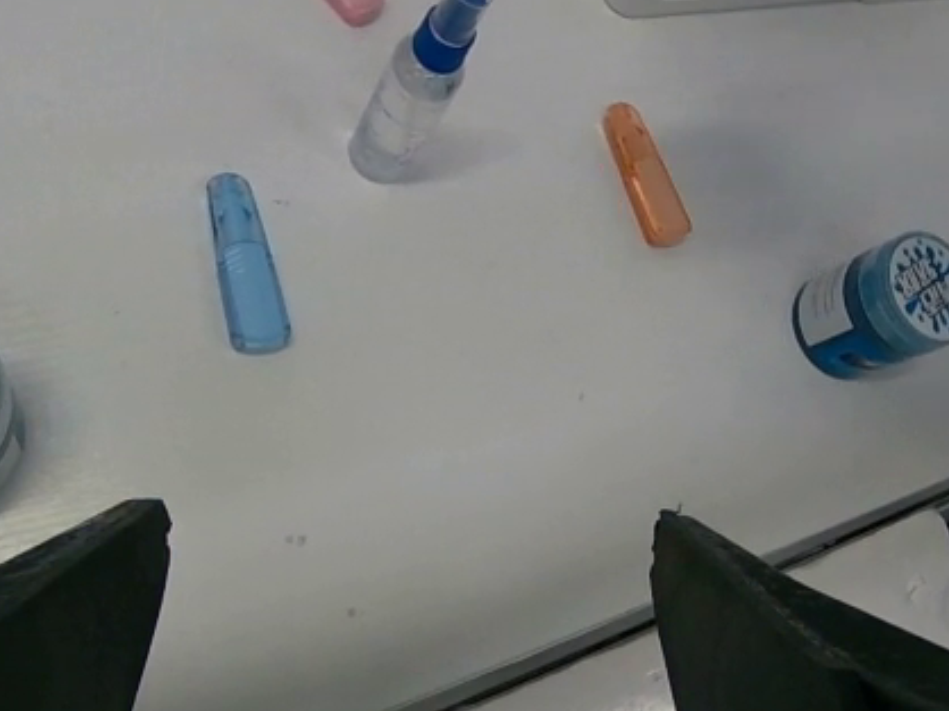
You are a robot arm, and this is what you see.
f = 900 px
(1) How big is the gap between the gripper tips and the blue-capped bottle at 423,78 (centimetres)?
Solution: 27.0
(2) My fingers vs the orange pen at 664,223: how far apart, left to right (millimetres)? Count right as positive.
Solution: +125
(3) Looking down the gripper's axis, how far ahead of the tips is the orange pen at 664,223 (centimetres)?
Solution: 31.4
